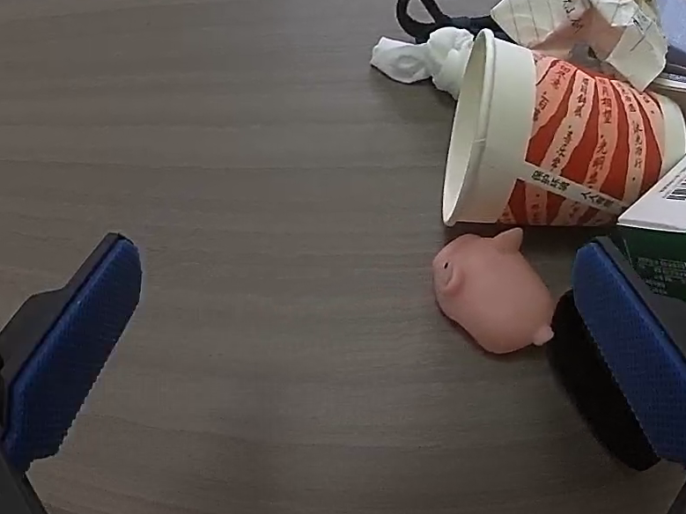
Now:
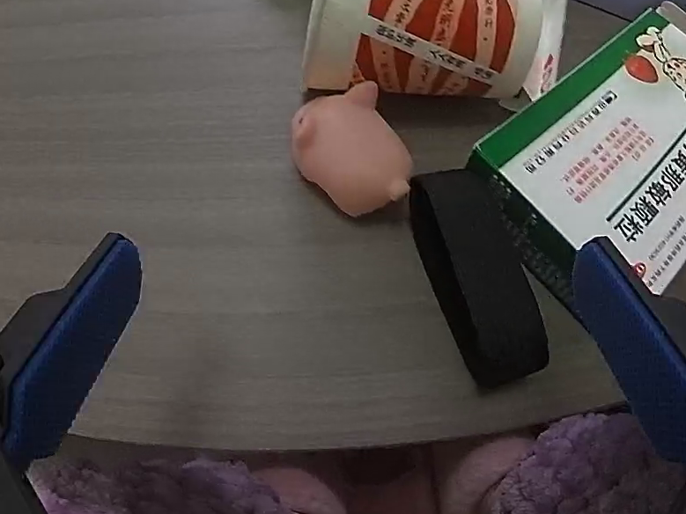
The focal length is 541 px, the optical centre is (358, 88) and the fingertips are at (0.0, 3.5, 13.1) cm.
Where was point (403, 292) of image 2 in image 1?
[539, 424]
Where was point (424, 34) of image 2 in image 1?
[577, 178]
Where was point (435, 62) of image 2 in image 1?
[585, 203]
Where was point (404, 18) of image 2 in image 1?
[560, 163]
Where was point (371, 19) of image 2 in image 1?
[527, 165]
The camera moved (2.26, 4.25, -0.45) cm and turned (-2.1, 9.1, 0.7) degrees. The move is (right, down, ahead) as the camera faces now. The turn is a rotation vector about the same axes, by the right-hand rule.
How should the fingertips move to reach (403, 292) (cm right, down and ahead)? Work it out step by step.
In image 1: (539, 424)
Lens distortion: too large to triangulate
Depth ≈ 17.0 cm
Right of the camera ≈ 1.5 cm
Down from the camera ≈ 6.7 cm
Offset = (right, down, depth) − fingertips = (1.5, 6.7, 17.0) − (0.0, 3.5, 13.1) = (1.5, 3.2, 3.9) cm
Between the fingers? no
